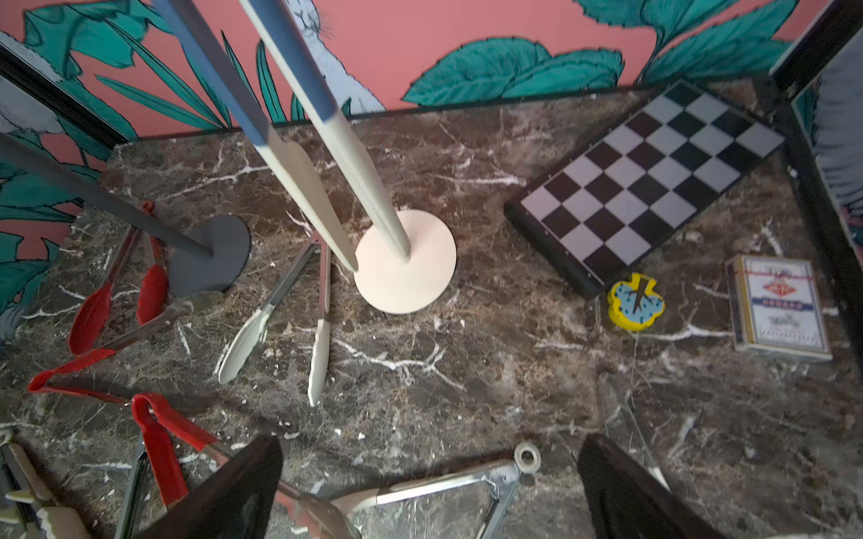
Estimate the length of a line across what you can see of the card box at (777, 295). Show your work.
Physical span ≈ 9.0 cm
Edges: (775, 258), (782, 354)
Span in pixels = √((782 - 775)² + (354 - 258)²) = 96 px
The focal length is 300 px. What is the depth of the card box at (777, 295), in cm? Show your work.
Distance from the camera = focal length × physical span / span in pixels = 300 × 9.0 / 96 = 28.1 cm
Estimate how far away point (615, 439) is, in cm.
28.9
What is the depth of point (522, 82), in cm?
47.9
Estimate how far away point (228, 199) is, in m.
0.51
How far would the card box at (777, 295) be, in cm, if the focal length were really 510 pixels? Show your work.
Distance from the camera = focal length × physical span / span in pixels = 510 × 9.0 / 96 = 47.8 cm
